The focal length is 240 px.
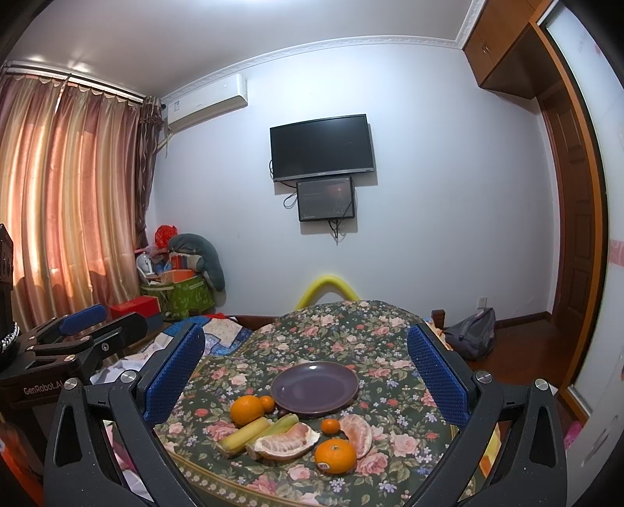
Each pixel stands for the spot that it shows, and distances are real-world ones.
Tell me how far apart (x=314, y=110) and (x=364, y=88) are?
440 millimetres

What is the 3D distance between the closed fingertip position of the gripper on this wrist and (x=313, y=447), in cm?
33.4

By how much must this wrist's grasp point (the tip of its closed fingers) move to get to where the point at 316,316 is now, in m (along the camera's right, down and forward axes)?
(0.046, 0.187, 0.792)

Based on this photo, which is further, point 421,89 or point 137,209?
point 137,209

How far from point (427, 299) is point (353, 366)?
1325mm

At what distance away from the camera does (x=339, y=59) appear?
4.805ft

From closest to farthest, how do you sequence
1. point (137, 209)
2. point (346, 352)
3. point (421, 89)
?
1. point (346, 352)
2. point (421, 89)
3. point (137, 209)

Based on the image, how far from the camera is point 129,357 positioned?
0.824 m

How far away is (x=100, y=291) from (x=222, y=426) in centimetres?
176.4

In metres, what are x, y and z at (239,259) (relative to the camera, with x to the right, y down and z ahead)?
(-0.533, 0.011, 1.918)

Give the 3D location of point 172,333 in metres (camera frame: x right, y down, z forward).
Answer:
(-0.679, 0.383, 1.066)

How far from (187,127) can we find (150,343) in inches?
76.11

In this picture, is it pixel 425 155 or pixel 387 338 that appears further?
pixel 425 155

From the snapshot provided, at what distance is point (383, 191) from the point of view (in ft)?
5.199

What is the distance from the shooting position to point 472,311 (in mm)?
1553

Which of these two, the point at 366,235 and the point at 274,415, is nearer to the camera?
the point at 274,415

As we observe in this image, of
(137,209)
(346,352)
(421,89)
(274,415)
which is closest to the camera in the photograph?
(274,415)

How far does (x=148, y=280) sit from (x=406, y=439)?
78.02 inches

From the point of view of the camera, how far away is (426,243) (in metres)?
1.566

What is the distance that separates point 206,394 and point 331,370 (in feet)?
0.996

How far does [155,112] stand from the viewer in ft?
5.783

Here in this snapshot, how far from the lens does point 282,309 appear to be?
189.6cm

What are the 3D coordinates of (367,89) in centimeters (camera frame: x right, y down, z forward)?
(47.9, -129.2, 147.2)

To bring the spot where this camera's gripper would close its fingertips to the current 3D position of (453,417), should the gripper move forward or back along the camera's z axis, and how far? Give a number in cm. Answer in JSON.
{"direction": "back", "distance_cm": 6.6}

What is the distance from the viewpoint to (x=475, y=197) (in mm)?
1414

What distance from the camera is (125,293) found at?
1.517m

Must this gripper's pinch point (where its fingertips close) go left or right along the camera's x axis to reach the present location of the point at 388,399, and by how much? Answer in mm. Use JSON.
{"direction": "right", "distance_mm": 174}
